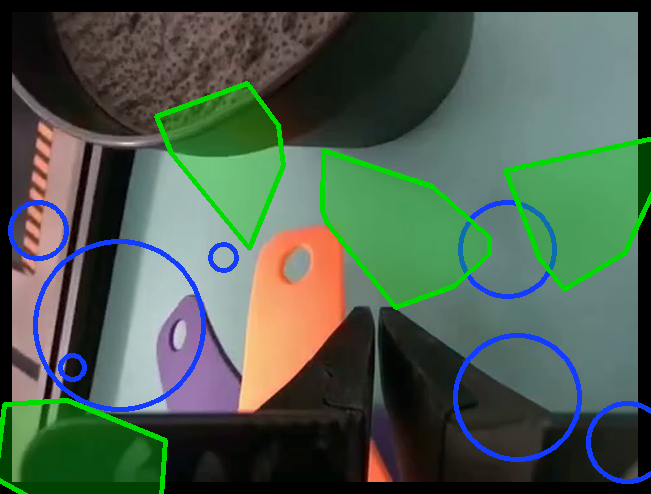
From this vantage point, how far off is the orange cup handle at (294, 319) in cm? Estimated at 11.7 cm.
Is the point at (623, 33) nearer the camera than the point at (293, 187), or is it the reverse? The point at (623, 33) is in front.
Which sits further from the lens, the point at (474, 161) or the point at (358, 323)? The point at (474, 161) is further.
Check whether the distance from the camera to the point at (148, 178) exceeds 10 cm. Yes.
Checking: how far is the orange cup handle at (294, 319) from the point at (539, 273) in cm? Roughly 7.9 cm.
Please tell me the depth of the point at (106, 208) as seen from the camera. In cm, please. I'd say 20.9 cm.
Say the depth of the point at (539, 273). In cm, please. Maybe 13.2 cm.
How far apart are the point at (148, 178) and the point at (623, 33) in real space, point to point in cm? The distance is about 19.6 cm.
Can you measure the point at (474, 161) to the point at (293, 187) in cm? Roughly 7.0 cm.
